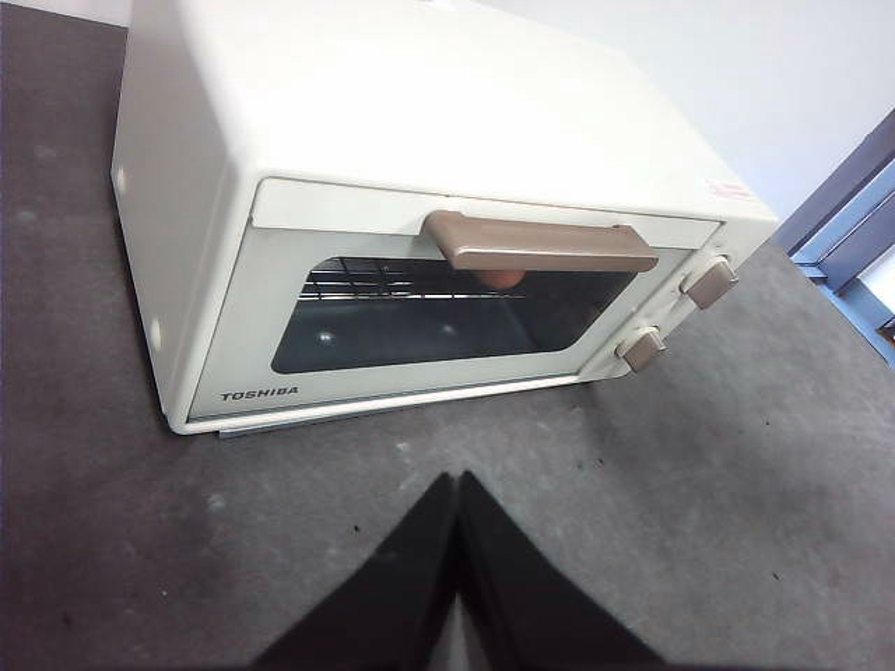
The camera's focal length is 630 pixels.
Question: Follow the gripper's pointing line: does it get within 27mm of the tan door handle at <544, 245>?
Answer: No.

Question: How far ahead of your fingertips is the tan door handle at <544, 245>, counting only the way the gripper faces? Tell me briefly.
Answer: About 182mm, forward only.

